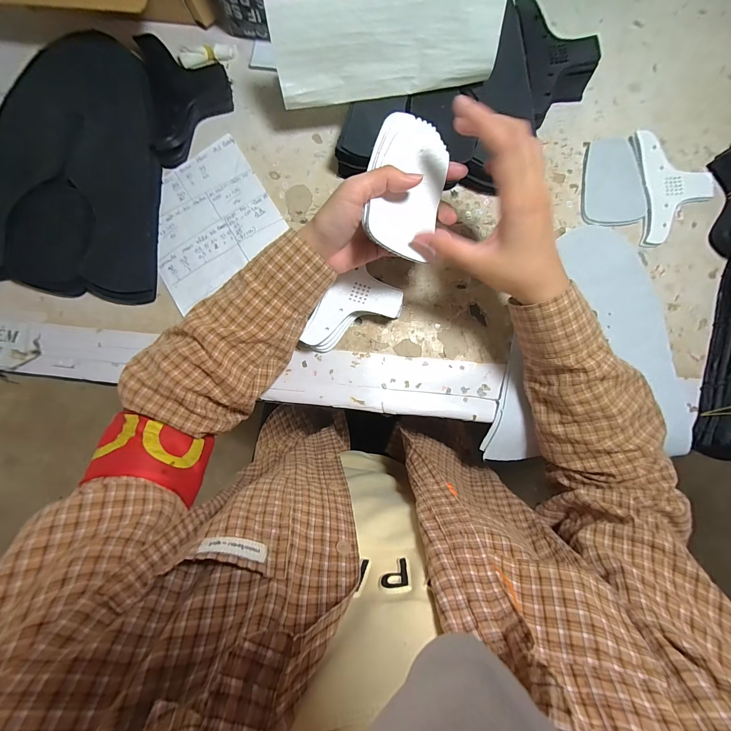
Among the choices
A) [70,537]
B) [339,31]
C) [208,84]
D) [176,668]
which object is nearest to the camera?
[176,668]

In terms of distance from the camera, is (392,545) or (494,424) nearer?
(392,545)

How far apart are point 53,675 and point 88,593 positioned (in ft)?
0.130

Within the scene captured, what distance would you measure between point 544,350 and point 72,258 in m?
0.472

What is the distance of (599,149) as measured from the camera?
1.196 feet

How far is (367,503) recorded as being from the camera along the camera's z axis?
11.22 inches

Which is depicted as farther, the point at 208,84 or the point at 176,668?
the point at 208,84

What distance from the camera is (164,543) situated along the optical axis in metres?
0.222

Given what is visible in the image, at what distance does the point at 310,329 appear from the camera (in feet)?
1.081

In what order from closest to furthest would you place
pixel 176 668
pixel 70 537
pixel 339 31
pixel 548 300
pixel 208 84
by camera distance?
pixel 176 668 → pixel 70 537 → pixel 548 300 → pixel 339 31 → pixel 208 84

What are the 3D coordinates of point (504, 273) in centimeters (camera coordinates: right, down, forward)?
(10.7, -7.1, 25.2)

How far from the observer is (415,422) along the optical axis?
53.0 centimetres

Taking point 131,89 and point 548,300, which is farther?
point 131,89

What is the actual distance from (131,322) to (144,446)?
163 mm

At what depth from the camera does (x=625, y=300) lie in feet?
1.137

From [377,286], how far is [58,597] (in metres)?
0.313

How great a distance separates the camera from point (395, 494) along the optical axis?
1.071 ft

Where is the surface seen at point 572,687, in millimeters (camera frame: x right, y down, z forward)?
(105, 163, 165)

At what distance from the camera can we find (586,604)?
18.7cm

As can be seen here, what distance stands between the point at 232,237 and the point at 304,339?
0.486 feet

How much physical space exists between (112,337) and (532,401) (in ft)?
1.462

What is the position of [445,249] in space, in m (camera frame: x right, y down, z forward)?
(0.062, -0.090, 0.254)

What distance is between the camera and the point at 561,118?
0.374 metres
